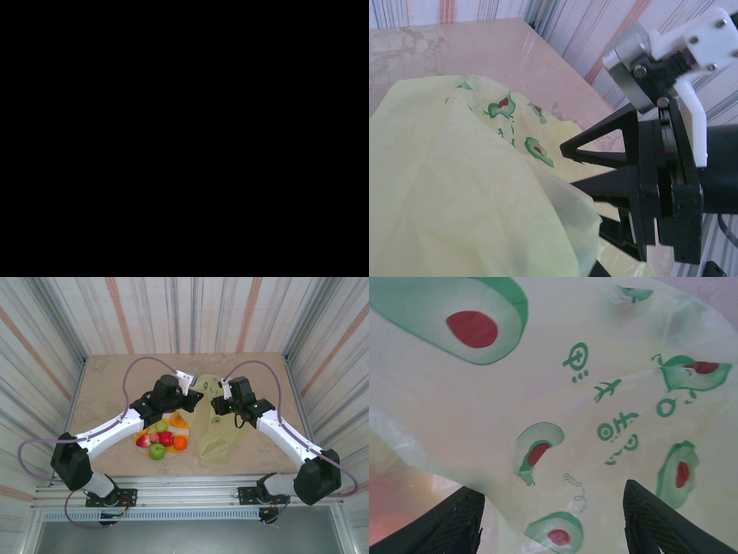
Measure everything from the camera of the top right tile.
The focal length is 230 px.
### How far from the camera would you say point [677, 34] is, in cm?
Estimated at 9.4 centimetres.

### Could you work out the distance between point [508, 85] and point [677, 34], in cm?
They're about 43.2 centimetres apart.

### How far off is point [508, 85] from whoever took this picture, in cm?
Estimated at 49.4 centimetres.

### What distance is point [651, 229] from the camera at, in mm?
I'd estimate 126 millimetres.

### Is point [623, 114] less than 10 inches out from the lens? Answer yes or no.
Yes.

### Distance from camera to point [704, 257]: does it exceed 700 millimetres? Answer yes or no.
No.

